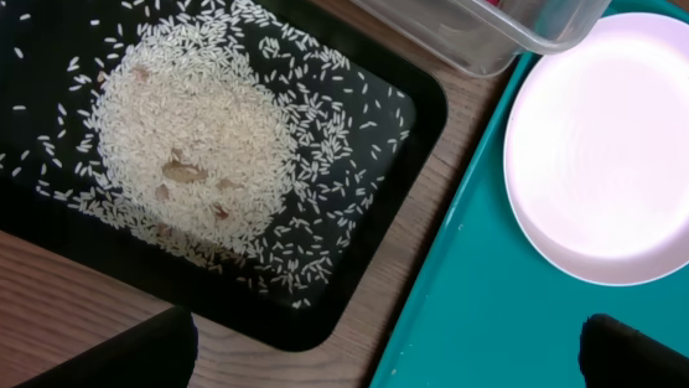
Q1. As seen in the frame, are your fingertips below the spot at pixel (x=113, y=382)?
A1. No.

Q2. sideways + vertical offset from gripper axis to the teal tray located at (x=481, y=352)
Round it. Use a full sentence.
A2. Relative to where the gripper currently aims, the teal tray located at (x=481, y=352) lies 3 in to the right and 7 in down.

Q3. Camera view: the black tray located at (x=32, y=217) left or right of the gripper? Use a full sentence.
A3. Relative to the gripper, the black tray located at (x=32, y=217) is on the left.

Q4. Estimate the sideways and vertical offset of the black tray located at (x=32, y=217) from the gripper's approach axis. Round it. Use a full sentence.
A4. To line the gripper up with the black tray located at (x=32, y=217) in its own frame, it should move 8 in to the left and 2 in down.

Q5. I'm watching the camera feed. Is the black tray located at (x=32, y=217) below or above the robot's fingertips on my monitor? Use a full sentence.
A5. In the photo, the black tray located at (x=32, y=217) is above the robot's fingertips.

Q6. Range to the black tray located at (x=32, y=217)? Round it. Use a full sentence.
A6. The black tray located at (x=32, y=217) has a depth from the camera of 9 in.

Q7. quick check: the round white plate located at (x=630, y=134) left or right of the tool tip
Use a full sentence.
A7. Compared with the jaws, the round white plate is off to the right.

